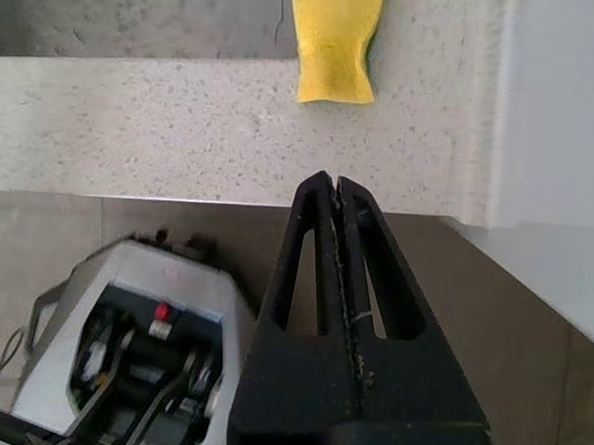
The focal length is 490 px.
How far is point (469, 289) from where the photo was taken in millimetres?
1234

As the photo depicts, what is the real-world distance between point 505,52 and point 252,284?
111.3cm

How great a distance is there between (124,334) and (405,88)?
1092mm

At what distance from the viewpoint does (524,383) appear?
4.025 feet

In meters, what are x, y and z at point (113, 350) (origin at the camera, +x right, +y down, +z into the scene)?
(-0.466, 0.324, 1.218)

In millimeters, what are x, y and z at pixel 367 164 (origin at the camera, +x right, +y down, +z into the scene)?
(47, -40, 329)

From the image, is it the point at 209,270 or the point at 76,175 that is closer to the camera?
the point at 76,175

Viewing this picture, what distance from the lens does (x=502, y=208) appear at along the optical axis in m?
0.267

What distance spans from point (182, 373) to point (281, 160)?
1.038 metres

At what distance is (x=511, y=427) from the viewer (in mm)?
1231

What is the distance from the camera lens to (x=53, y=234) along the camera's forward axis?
1358mm

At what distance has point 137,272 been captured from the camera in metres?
1.167

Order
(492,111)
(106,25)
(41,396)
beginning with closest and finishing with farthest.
1. (492,111)
2. (106,25)
3. (41,396)

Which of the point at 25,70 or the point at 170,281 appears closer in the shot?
the point at 25,70

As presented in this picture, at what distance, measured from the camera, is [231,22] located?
51.2 cm

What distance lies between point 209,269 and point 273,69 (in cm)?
90.5

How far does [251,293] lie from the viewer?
1317 mm

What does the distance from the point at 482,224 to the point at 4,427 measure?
50.6 cm

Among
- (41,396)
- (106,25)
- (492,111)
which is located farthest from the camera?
(41,396)

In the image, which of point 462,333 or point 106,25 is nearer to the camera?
point 106,25

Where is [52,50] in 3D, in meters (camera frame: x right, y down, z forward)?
(-0.280, -0.197, 0.539)

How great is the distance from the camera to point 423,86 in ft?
1.019

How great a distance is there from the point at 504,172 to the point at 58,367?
112.9 centimetres
